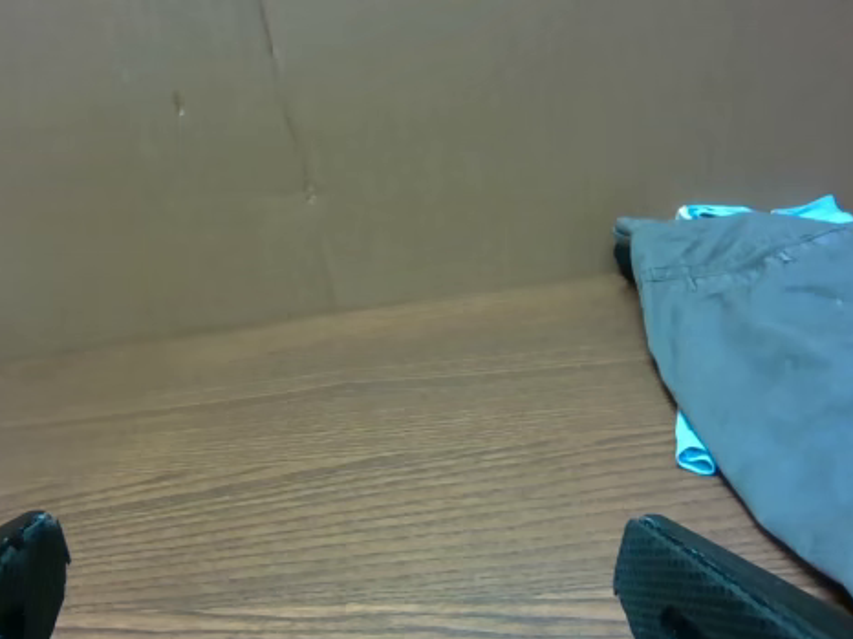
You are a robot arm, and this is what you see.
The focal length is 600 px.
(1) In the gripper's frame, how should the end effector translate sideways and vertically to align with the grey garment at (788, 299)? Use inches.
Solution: right: 11.9 inches, then down: 3.0 inches
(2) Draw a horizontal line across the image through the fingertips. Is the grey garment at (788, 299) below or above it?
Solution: above
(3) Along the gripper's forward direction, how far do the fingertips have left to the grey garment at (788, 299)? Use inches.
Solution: around 11.9 inches
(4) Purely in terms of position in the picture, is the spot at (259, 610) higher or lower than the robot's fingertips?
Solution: lower
